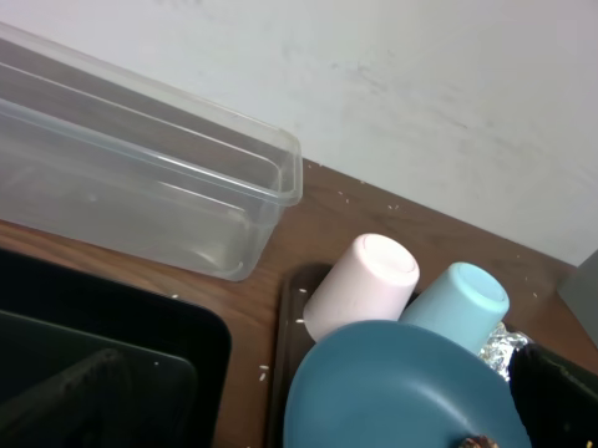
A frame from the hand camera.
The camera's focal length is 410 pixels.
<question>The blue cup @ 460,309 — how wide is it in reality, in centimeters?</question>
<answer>6 centimeters</answer>
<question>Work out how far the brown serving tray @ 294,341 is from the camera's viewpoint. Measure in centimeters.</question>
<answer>31 centimeters</answer>
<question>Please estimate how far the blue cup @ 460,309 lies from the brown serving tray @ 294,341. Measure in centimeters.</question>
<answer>13 centimeters</answer>
